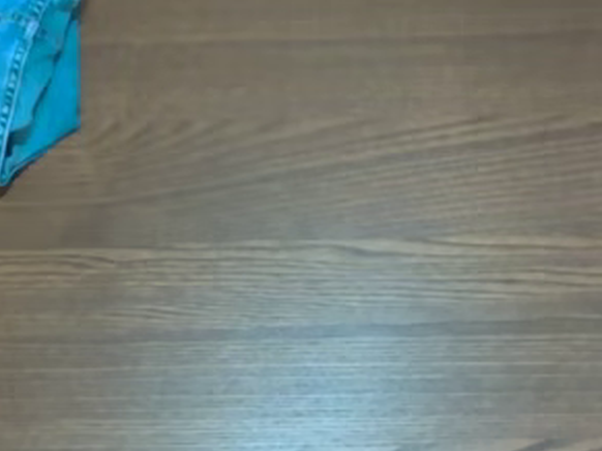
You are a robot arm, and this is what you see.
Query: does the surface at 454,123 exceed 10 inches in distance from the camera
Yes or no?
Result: Yes
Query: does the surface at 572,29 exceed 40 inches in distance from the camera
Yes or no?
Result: No
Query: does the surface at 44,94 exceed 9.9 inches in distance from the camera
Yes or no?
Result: Yes
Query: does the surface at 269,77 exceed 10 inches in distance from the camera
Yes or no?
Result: Yes
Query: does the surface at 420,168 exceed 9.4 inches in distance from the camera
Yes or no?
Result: Yes
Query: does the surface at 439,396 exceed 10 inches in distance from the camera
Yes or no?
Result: Yes
